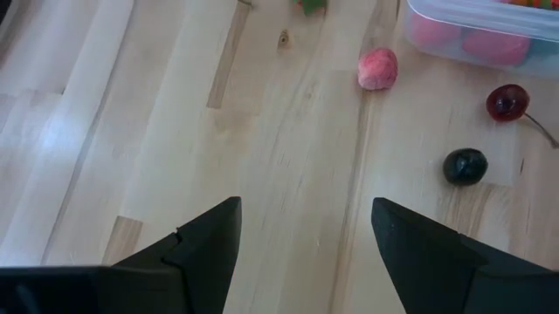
Measured along the approach axis, the fingertips are short of the dark berry seen at [465, 166] by 6.4 centimeters.
The lateral offset of the pink fruit seen at [501, 48] from the gripper fingertips is 12.8 centimeters to the right.
As far as I can tell, the pink fruit seen at [501, 48] is 17.6 centimeters from the camera.
